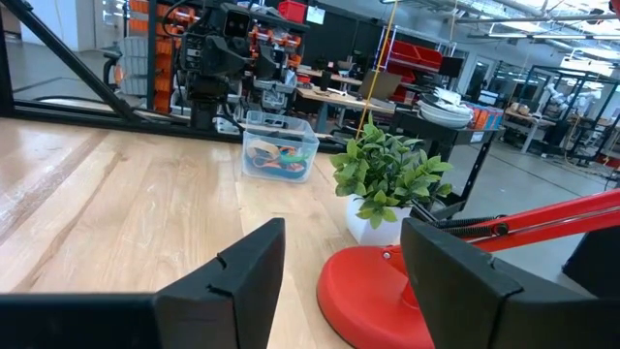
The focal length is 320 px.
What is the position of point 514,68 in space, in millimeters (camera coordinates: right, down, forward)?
(3267, -1744, 5010)

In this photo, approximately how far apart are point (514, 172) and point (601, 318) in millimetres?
5004

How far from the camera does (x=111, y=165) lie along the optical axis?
494 mm

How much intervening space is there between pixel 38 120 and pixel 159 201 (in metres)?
0.38

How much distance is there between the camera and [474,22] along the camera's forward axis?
4.92 meters

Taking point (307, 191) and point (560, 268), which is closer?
point (307, 191)

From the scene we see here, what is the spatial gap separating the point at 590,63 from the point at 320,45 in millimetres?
4311

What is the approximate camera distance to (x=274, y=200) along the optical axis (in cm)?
50.2

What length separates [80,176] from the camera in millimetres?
441

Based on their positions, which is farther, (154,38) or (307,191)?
(154,38)

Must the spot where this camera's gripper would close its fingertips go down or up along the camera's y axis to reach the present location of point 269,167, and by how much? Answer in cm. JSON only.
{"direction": "up", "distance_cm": 3.6}

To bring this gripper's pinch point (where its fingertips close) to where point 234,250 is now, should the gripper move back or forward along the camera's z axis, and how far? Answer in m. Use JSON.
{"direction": "back", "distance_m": 0.031}

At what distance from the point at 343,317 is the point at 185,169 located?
380 mm

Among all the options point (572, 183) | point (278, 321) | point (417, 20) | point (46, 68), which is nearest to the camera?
point (278, 321)

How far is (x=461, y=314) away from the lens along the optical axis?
0.234 ft

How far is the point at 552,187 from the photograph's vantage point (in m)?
3.91

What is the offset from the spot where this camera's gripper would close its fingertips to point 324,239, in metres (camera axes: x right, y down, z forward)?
(0.005, 0.068, 0.318)

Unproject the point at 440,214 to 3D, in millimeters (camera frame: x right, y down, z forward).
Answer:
(913, 272, 2231)

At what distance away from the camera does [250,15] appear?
21.22 inches

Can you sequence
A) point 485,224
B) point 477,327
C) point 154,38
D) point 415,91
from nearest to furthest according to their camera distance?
point 477,327 → point 485,224 → point 154,38 → point 415,91

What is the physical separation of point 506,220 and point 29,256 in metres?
0.42

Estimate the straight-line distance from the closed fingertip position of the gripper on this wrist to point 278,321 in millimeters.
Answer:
214

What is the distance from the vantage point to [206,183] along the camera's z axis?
1.655 feet

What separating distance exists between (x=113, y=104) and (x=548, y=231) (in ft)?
2.34

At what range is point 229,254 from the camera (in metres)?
0.08

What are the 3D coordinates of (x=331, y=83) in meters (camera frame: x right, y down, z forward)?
(0.184, -0.871, 2.950)

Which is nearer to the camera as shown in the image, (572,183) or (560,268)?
(560,268)
